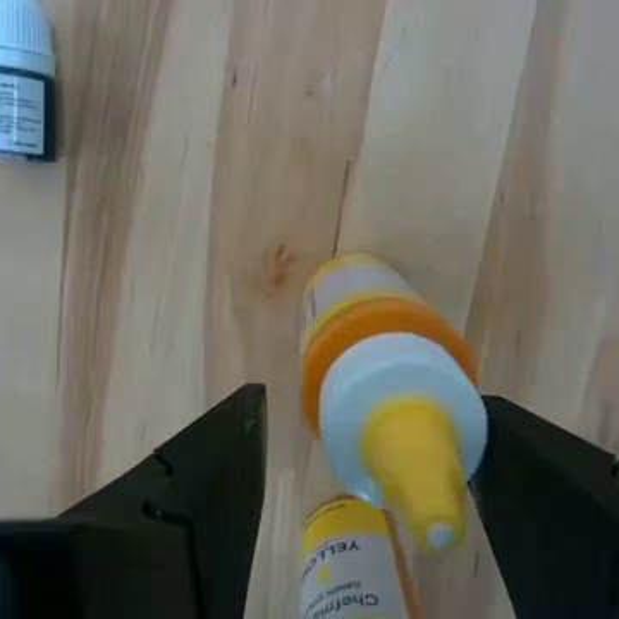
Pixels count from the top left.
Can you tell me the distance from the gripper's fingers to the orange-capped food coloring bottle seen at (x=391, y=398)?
roughly 2.8 centimeters
